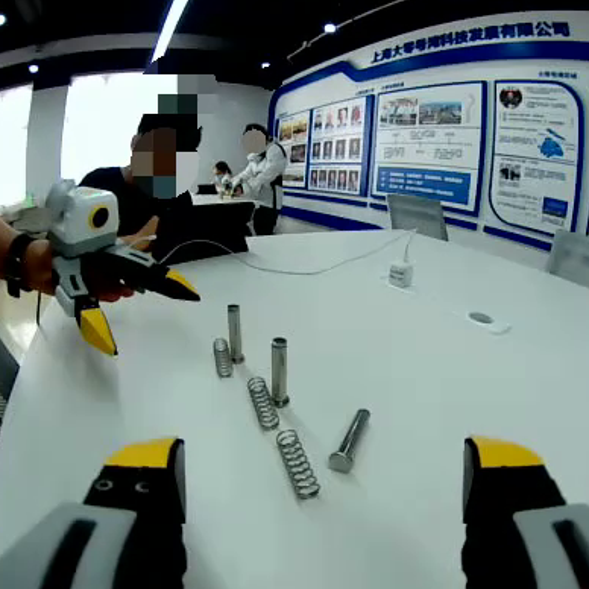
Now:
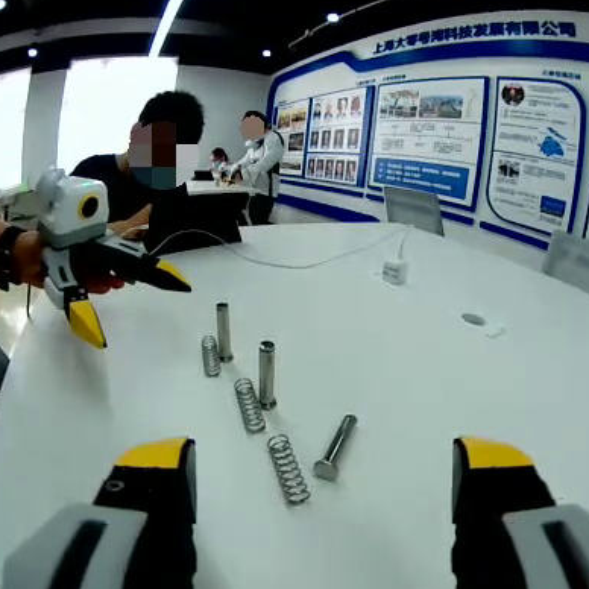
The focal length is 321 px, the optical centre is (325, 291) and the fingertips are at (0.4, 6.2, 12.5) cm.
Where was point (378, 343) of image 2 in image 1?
[386, 343]
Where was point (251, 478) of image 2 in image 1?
[260, 474]
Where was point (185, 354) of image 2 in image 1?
[197, 357]
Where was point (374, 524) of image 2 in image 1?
[386, 518]
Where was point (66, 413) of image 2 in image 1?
[76, 417]
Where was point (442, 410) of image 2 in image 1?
[450, 407]
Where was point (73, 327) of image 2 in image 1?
[84, 334]
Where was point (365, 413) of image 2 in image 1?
[375, 408]
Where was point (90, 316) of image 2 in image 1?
[101, 324]
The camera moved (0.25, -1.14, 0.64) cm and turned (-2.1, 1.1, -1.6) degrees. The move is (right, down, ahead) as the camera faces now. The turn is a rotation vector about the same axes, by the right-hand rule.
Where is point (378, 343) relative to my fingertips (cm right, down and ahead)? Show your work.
Same point in image 1: (386, 343)
Lens distortion: small
Corrected for the turn = (386, 343) rotated by (2.1, -1.1, 1.6) degrees = (378, 332)
Parallax in y = 332 - 343 = -11 px
Pixels from centre = 332 - 291 = 41 px
Depth = (focal length * move down - pixels from centre * move ahead) / parallax = (321 * (-1.14) - 41 * 0.64) / (-11) = (-365.94 - 26.24) / (-11) = -392.18 / (-11) = 35.7 cm
Right of the camera ~ 6.1 cm
Down from the camera ~ 5.9 cm
Offset = (right, down, depth) - fingertips = (6.1, 5.9, 35.7) - (0.4, 6.2, 12.5) = (5.7, -0.3, 23.2) cm
If I closed now, would that point be between the fingertips? no
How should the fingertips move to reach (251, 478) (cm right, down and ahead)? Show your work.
Same point in image 1: (260, 474)
Lens distortion: too large to triangulate
Estimated depth ~ 17.7 cm
Right of the camera ~ -4.7 cm
Down from the camera ~ 12.0 cm
Offset = (right, down, depth) - fingertips = (-4.7, 12.0, 17.7) - (0.4, 6.2, 12.5) = (-5.1, 5.8, 5.2) cm
If I closed now, would that point be between the fingertips? no
